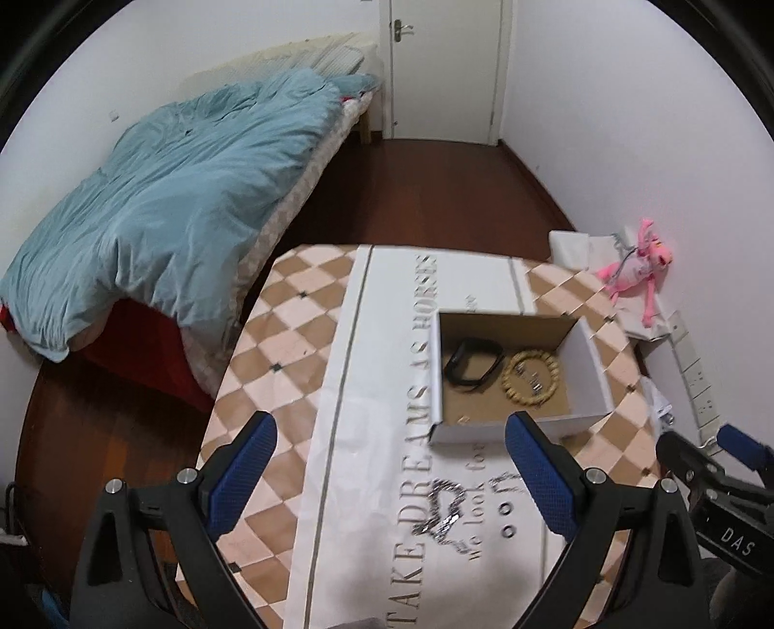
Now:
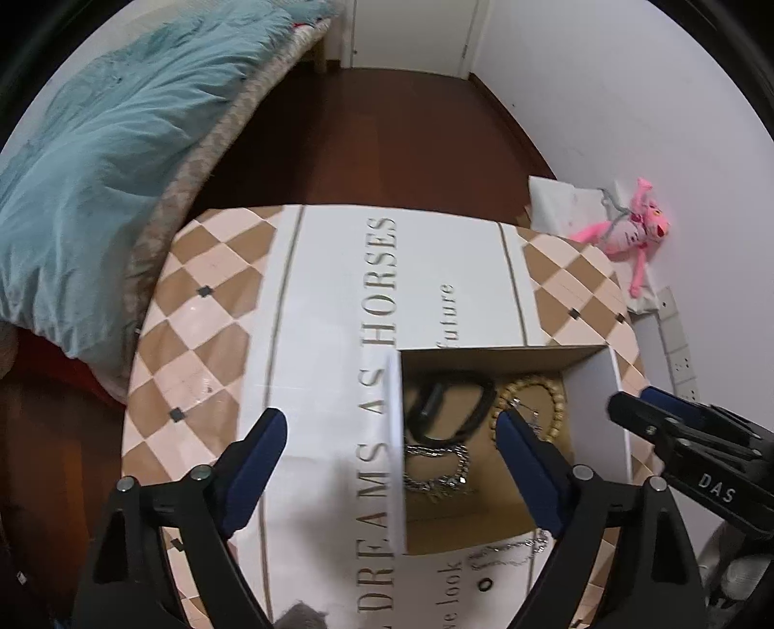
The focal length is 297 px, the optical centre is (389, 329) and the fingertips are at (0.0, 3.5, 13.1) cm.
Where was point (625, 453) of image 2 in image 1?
[603, 397]
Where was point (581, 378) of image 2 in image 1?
[568, 349]
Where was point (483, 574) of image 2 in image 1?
[503, 499]
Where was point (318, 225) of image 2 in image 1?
[383, 258]
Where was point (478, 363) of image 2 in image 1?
[492, 333]
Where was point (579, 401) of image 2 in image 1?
[569, 368]
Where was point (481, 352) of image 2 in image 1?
[492, 318]
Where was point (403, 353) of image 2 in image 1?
[440, 316]
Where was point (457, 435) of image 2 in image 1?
[478, 380]
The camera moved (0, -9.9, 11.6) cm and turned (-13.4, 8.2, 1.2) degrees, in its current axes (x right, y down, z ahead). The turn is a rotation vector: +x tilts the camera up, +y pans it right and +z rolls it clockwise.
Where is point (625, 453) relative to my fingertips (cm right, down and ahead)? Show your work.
Match in image 1: (603, 397)
Lens distortion: too large to triangulate
Depth ≈ 15.7 cm
Right of the camera ≈ 17.8 cm
Down from the camera ≈ 9.4 cm
From the fingertips = (right, down, depth) - fingertips = (17.8, 9.4, 15.7) - (0.0, 3.5, 13.1) = (17.8, 5.9, 2.6) cm
If I closed now, would that point be between the fingertips? no
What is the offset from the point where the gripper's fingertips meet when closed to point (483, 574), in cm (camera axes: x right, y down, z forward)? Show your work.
Match in image 1: (503, 499)
Lens distortion: too large to triangulate
Depth ≈ 17.4 cm
Right of the camera ≈ 7.8 cm
Down from the camera ≈ 20.4 cm
From the fingertips = (right, down, depth) - fingertips = (7.8, 20.4, 17.4) - (0.0, 3.5, 13.1) = (7.8, 16.9, 4.3) cm
If I closed now, would that point be between the fingertips? no
